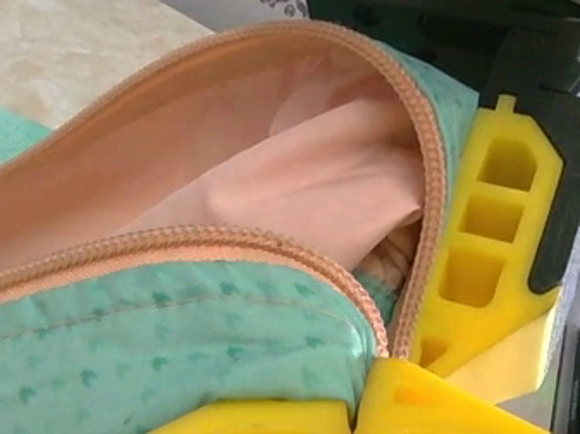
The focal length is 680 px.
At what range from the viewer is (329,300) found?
0.289 ft

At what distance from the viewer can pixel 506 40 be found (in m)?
0.137

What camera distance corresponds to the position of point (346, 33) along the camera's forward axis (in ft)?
0.418

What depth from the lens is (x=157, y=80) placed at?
153 millimetres

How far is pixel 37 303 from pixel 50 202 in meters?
0.080

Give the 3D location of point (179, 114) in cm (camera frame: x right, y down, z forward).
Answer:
(-2.5, -2.4, 15.6)

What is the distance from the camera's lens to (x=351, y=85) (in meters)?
0.136

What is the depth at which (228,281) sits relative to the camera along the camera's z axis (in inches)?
3.47

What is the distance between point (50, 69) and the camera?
581 millimetres

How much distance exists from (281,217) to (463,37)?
0.064 meters

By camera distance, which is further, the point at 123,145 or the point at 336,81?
the point at 123,145

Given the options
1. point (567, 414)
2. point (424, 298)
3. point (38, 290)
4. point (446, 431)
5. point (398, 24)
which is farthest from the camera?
point (567, 414)

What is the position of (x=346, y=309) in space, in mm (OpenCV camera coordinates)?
(7, 12, 89)

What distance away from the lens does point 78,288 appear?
9.6 cm

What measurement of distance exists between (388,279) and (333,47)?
48 mm

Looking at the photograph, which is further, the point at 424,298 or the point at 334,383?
the point at 424,298

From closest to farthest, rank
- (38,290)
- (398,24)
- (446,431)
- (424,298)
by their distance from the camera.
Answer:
(446,431), (38,290), (424,298), (398,24)

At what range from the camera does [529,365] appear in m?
0.125

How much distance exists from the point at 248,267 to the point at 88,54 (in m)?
0.586

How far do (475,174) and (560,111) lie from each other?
2.1 cm

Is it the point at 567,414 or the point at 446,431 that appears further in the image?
the point at 567,414

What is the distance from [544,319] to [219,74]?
0.275 ft

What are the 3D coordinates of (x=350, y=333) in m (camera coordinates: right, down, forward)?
(0.008, 0.014, 0.086)
